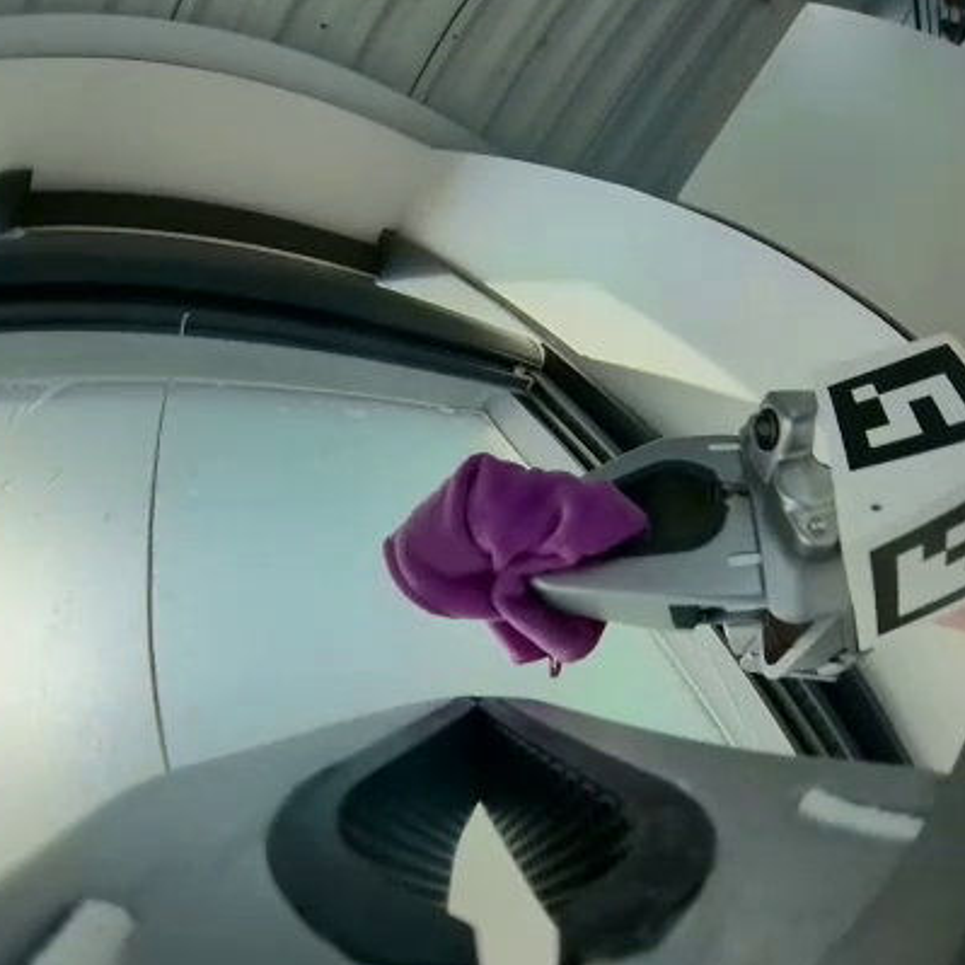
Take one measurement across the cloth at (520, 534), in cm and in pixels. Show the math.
Physical size ≈ 7.3 cm
Opposite edges: (477, 620), (551, 473)
Apparent size = √((551 − 477)² + (620 − 473)²) = 165 px
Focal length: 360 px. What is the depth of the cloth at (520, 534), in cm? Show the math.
Depth = focal length × physical size ÷ apparent size = 360 × 7.3 ÷ 165 = 15.9 cm
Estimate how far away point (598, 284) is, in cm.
43.7
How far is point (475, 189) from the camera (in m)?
0.603
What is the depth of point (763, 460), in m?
0.126
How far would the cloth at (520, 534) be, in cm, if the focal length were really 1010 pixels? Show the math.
Depth = focal length × physical size ÷ apparent size = 1010 × 7.3 ÷ 165 = 44.7 cm
